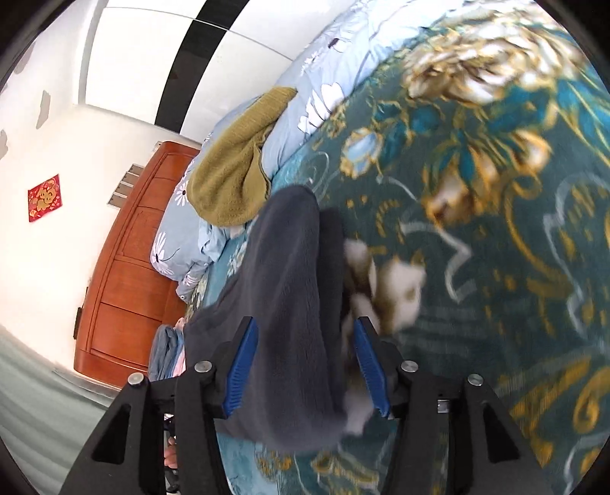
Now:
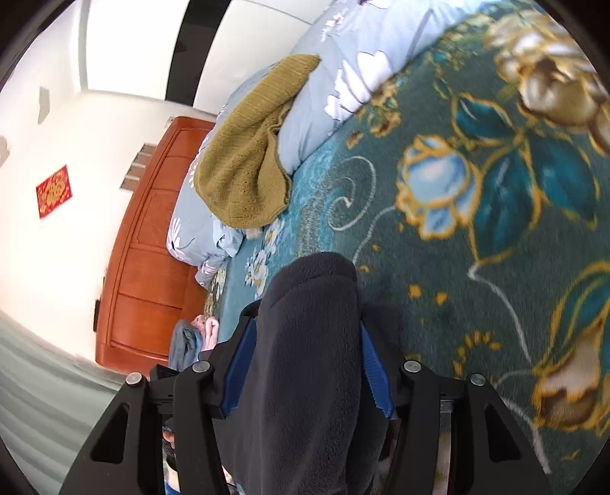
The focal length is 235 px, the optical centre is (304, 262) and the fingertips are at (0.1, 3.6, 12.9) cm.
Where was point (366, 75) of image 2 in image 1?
[327, 100]
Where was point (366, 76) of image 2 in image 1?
[327, 101]
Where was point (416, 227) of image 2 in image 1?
[350, 175]
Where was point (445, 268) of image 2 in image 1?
[366, 185]
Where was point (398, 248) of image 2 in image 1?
[341, 189]
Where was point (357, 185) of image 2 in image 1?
[318, 168]
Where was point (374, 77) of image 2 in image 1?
[332, 101]
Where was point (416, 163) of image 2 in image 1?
[351, 145]
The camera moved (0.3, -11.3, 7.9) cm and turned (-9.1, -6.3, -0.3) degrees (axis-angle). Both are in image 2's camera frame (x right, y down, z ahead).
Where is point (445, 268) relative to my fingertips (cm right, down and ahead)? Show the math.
Match in image 1: (366, 185)
Lens distortion: too large to triangulate
Estimated depth: about 11.8 cm
Right of the camera: about 8.2 cm
Down from the camera: about 0.3 cm
From the fingertips = (right, down, depth) - fingertips = (8.2, 0.3, 11.8) - (0.1, 3.6, 12.9) = (8.1, -3.3, -1.1) cm
Between the fingers? no
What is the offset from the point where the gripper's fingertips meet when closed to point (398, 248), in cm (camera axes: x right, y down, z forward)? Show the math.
Match in image 1: (341, 189)
Lens distortion: small
With the camera's turn undone = (341, 189) rotated by (9.1, 6.3, 0.3) degrees = (372, 143)
Disparity in y = 143 - 248 = -105 px
Pixels from centre = 143 - 262 = -119 px
Depth = (focal length * move down - pixels from centre * move ahead) / disparity = (235 * (-11.3) - (-119) * 7.9) / (-105) = (-2655.5 - (-940.1)) / (-105) = -1715.4 / (-105) = 16.3 cm
Right of the camera: about 7.0 cm
Down from the camera: about -1.1 cm
From the fingertips = (right, down, depth) - fingertips = (7.0, -1.1, 16.3) - (0.1, 3.6, 12.9) = (6.9, -4.7, 3.4) cm
Between the fingers? no
